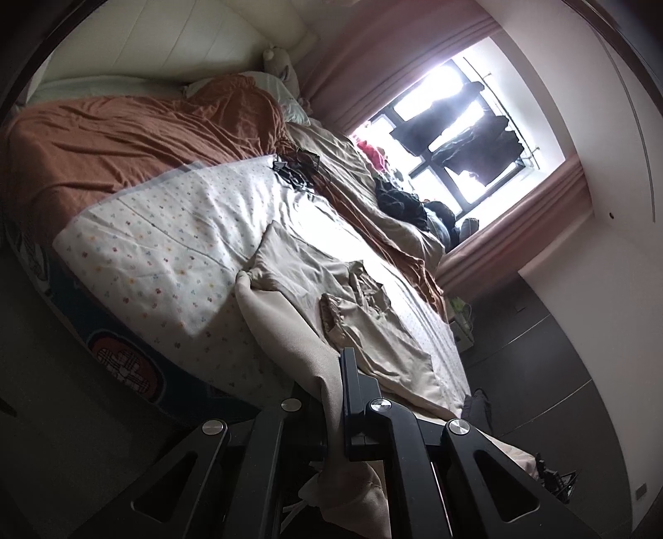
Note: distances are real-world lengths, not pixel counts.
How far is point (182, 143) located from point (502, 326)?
2390 millimetres

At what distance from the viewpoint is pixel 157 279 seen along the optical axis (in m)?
0.264

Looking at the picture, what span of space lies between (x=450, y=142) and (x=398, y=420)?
2.832 meters

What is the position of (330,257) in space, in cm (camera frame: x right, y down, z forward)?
(-0.5, -8.2, 70.6)

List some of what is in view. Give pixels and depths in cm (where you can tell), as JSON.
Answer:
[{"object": "window", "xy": [456, 125]}, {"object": "white dotted bed sheet", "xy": [166, 249], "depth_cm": 30.0}, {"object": "large beige garment", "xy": [315, 290], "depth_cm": 51.1}, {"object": "rust-brown duvet", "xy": [124, 137]}]

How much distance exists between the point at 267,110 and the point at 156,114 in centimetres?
50.5

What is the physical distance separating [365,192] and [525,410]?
1.818 metres

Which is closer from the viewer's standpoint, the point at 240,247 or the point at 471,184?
the point at 240,247

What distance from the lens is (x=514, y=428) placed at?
1.163m

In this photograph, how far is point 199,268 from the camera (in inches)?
12.86

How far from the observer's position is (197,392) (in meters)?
0.341

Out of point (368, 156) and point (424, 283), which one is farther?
point (368, 156)

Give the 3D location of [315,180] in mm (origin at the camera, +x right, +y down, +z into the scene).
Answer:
(-73, -466, 1042)

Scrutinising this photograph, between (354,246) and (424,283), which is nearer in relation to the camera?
(354,246)

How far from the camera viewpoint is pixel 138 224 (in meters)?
0.275

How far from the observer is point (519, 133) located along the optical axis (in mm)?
1708

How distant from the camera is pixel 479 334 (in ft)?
6.438

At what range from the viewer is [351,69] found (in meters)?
1.266
